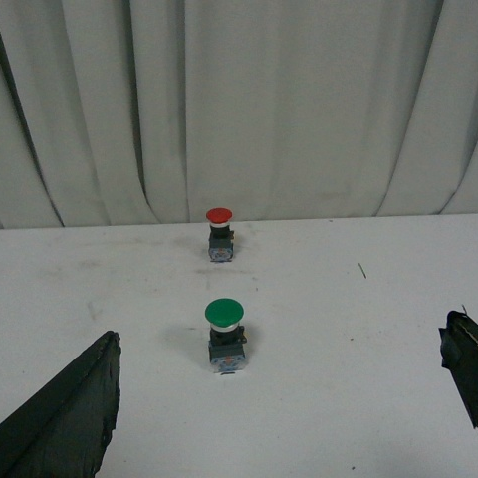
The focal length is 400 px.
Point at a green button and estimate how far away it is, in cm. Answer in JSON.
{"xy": [224, 313], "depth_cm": 38.4}
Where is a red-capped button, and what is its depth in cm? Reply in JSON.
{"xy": [219, 214], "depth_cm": 57.3}
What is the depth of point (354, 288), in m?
0.537
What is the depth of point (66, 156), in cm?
62.1
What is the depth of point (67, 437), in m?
0.073
